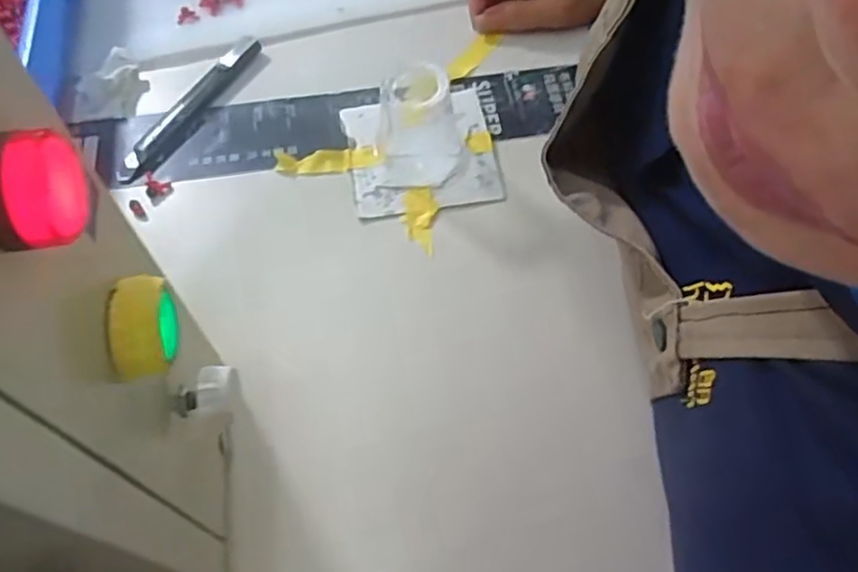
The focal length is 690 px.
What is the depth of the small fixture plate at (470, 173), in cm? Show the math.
Opposite edges: (351, 180), (496, 156)
Physical size ≈ 9.4 cm
Size in the image = √((496 - 351)² + (180 - 156)²) = 147 px
Depth = focal length × physical size / size in the image = 690 × 9.4 / 147 = 44.1 cm
